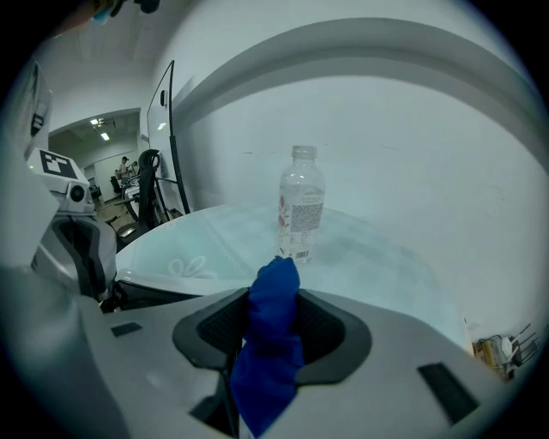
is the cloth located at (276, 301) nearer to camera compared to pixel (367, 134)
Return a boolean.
true

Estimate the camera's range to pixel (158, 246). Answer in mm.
315 millimetres

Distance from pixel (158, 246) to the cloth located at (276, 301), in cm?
42.4 centimetres

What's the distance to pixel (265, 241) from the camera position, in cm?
35.5 centimetres

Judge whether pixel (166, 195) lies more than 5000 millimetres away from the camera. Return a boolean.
false

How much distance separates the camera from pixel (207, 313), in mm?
60 millimetres

